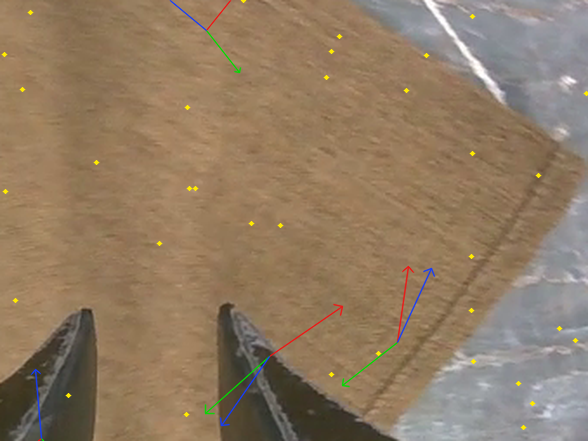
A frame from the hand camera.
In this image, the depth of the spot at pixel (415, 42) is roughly 219 mm.
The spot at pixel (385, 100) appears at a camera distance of 219 mm.
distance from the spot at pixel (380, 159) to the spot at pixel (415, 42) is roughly 34 mm
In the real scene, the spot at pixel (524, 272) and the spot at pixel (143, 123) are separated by 117 mm, point to point.
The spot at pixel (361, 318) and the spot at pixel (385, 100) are 62 mm apart.
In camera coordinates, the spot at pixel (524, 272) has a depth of 228 mm.
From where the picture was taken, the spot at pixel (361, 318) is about 221 mm away.
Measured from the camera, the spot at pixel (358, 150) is 218 mm away.
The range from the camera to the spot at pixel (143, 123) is 208 mm.
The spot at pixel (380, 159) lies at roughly 220 mm from the camera.
